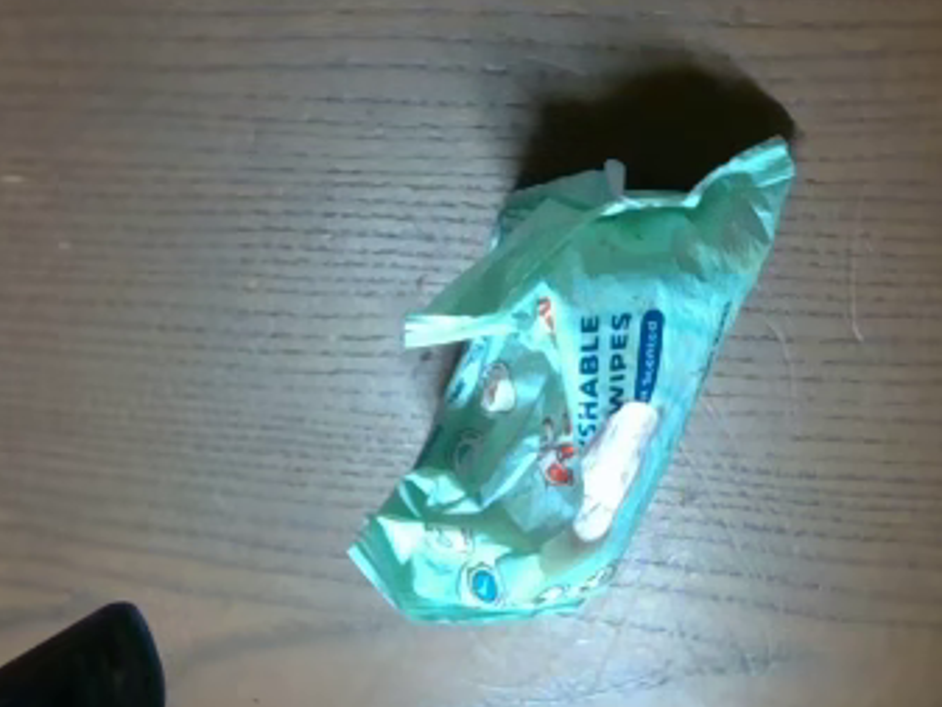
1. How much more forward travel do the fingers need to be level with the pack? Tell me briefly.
The pack lies ahead of the gripper tips, along the gripper axis, by 68 millimeters.
